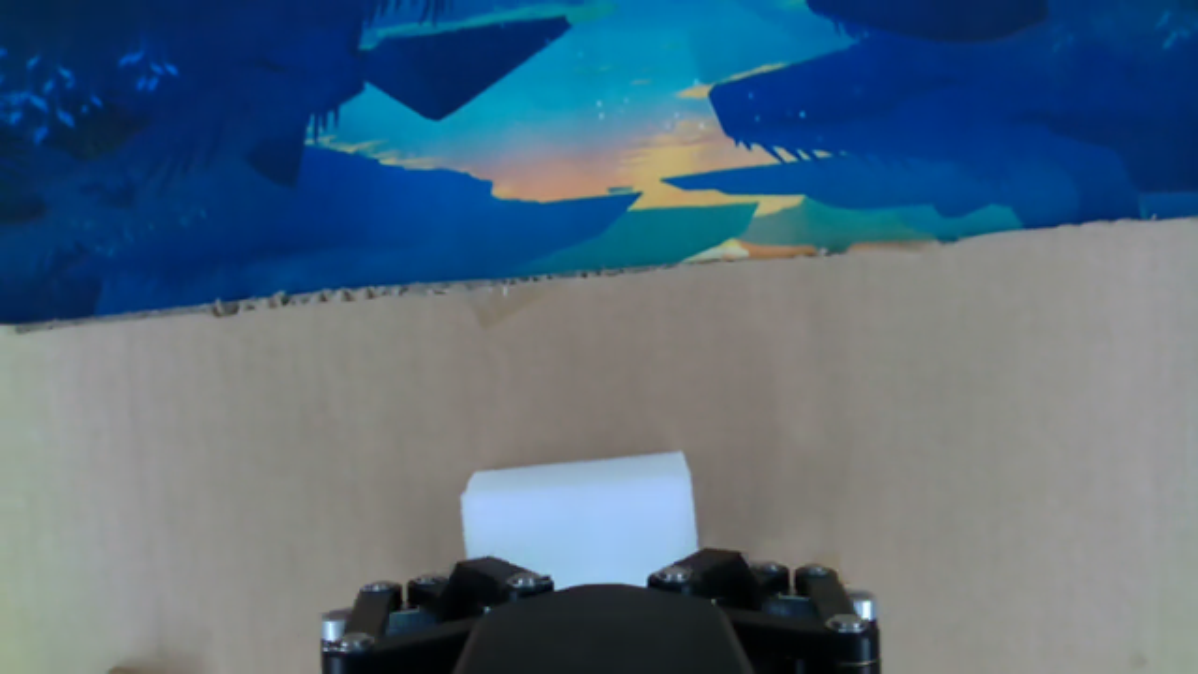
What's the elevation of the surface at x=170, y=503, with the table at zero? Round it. 0 centimetres
